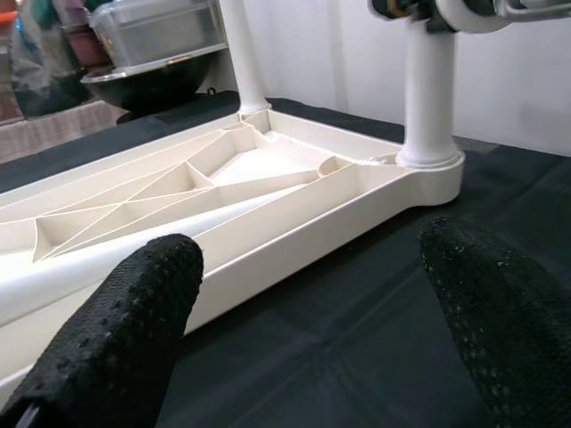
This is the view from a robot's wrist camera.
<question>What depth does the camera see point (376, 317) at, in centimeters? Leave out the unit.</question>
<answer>23.5</answer>
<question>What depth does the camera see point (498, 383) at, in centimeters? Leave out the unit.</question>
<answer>6.8</answer>
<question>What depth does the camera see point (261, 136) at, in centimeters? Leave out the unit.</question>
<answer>49.6</answer>
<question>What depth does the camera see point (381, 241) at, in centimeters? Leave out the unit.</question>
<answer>29.5</answer>
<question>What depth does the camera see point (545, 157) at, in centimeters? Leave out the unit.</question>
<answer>37.2</answer>
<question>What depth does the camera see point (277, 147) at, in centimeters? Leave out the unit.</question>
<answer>48.2</answer>
